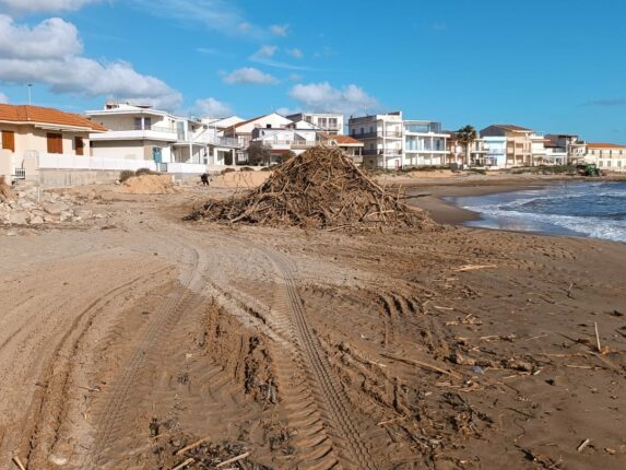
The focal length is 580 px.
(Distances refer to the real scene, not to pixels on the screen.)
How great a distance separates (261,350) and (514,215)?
63.3ft

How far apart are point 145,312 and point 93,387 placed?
6.89 feet

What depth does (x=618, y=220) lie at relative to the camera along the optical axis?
20287 millimetres

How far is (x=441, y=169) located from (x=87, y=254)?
227ft

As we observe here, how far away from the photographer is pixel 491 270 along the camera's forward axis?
961cm

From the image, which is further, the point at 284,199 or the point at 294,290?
the point at 284,199

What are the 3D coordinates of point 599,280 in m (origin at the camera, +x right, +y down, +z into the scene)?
(4.39, 0.69, 9.03)

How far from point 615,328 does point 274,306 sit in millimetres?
3704

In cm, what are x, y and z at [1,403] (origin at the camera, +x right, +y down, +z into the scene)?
(-203, 110, 376)

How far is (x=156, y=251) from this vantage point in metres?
10.3

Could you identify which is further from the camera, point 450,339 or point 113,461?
point 450,339

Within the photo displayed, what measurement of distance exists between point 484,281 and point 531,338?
292 cm

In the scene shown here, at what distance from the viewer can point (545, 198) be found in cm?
3564

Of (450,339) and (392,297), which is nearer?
(450,339)

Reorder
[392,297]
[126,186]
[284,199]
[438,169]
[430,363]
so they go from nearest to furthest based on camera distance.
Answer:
[430,363], [392,297], [284,199], [126,186], [438,169]

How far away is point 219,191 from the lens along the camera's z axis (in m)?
29.4

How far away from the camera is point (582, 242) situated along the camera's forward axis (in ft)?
43.9

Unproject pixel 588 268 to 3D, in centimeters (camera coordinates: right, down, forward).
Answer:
(469, 56, 1003)

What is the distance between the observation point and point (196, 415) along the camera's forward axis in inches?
153

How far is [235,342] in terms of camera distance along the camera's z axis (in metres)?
5.40

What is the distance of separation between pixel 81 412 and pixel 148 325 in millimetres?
2029

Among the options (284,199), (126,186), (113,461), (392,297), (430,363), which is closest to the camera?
(113,461)

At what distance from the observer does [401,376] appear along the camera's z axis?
15.5 feet
